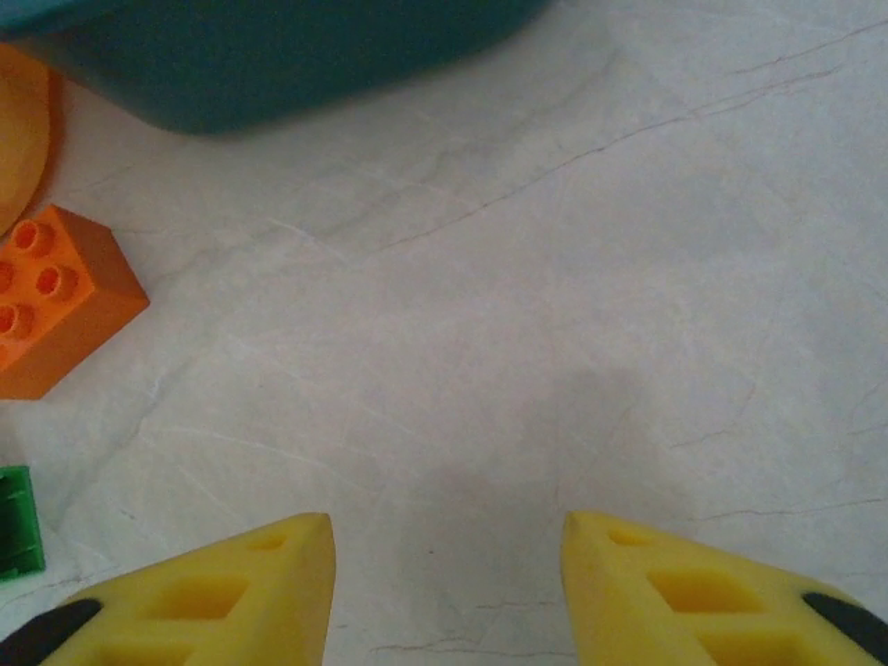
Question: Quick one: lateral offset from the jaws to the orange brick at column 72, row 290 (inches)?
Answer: left by 3.8 inches

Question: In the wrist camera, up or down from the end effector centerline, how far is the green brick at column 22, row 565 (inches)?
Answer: down by 2.0 inches

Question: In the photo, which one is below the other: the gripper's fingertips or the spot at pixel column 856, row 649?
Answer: the spot at pixel column 856, row 649

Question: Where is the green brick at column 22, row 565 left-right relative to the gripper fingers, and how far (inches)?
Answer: left by 4.6 inches

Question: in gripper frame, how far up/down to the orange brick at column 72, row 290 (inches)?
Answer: up by 0.8 inches

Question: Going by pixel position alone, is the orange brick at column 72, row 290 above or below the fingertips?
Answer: above

